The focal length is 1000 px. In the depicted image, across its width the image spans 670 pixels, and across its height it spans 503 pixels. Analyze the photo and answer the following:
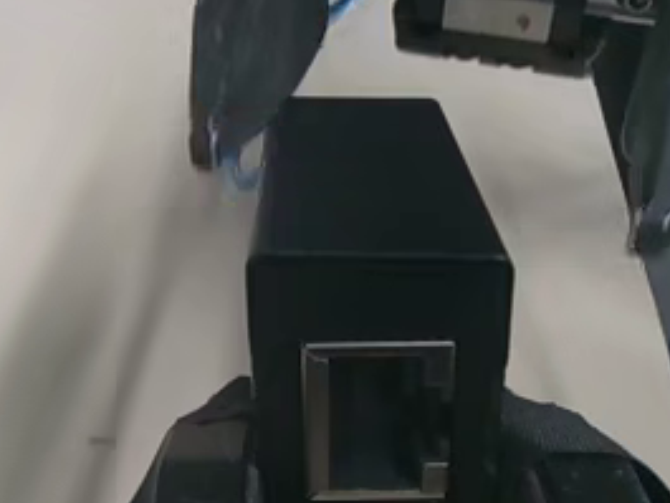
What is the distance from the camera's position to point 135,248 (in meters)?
0.290

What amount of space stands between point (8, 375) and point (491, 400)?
0.182 metres

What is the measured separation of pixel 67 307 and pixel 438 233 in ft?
0.648

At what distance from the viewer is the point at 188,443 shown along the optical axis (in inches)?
3.14

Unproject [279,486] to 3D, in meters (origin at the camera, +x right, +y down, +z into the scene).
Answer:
(-0.004, 0.019, 0.078)

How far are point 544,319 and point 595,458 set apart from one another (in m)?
0.260

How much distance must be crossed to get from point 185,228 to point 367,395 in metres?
0.234

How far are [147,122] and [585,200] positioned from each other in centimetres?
17.9

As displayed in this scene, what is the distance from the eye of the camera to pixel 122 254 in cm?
28.6

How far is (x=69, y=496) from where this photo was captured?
0.212 meters

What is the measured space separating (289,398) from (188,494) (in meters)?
0.011

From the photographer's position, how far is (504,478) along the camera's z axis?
80 millimetres

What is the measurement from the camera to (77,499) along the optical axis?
0.697 ft

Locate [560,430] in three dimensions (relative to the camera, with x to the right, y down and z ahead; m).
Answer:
(0.019, 0.015, 0.083)

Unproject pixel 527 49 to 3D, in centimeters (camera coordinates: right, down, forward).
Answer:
(3.2, -3.4, 17.3)

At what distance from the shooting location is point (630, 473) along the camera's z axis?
76 millimetres

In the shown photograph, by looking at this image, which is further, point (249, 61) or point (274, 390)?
point (249, 61)

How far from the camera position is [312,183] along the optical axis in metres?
0.092

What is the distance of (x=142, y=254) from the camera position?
0.948 feet
